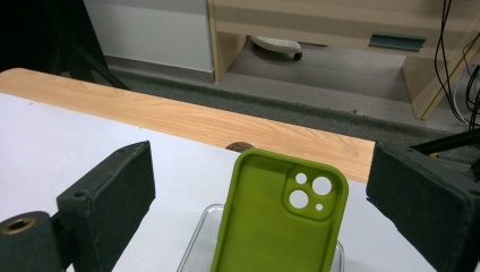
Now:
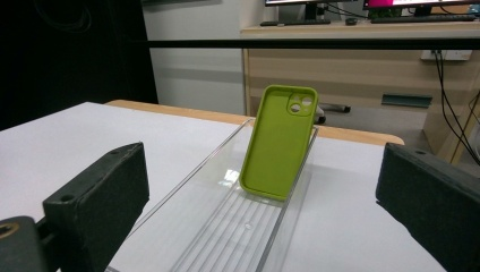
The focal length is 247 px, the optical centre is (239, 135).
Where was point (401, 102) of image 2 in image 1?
[390, 44]
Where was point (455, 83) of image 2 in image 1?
[456, 22]
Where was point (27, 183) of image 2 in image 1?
out of view
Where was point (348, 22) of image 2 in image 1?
out of view
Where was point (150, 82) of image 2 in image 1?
[81, 13]
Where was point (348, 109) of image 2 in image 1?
[326, 45]
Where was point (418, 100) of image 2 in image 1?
[409, 42]
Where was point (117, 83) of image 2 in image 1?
[33, 14]
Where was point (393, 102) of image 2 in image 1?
[381, 44]
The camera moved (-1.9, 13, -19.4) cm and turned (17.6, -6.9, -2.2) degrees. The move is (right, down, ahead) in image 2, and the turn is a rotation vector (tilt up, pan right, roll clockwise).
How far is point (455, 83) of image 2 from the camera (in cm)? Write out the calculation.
Same point in image 1: (456, 22)
Lens distortion: small
Without the rotation = (456, 22) rotated by (-17.6, 6.9, 2.2) degrees = (495, 106)
Disparity in x = 495 − 455 = 40 px
Pixels from centre = 495 − 239 = 256 px
Depth = (focal length × move right − pixels from centre × move ahead) / disparity = (247 × (-1.9) − 256 × (-19.4)) / 40 = (-469.3 − (-4966.4)) / 40 = 4497.1 / 40 = 112.4 cm
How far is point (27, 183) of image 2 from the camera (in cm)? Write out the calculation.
Same point in image 1: out of view, so can't triangulate
Depth ≈ 36.4 cm
